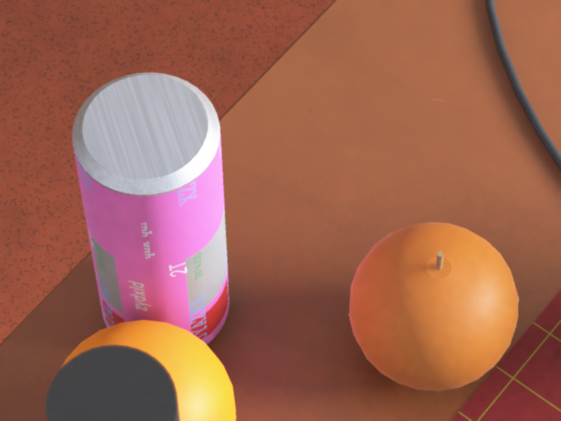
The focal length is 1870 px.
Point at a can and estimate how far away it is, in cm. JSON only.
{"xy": [154, 202], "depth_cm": 66.1}
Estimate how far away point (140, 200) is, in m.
0.660
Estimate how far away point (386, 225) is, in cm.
80.2
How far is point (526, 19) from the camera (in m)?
0.860
